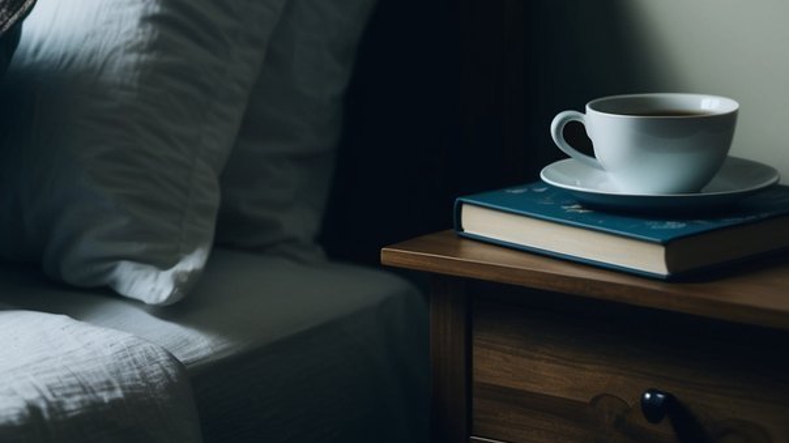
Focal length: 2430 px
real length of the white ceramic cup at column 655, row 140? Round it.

My estimate is 0.1 m.

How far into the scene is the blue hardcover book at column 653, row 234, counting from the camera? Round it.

The blue hardcover book at column 653, row 234 sits about 1.5 m away.

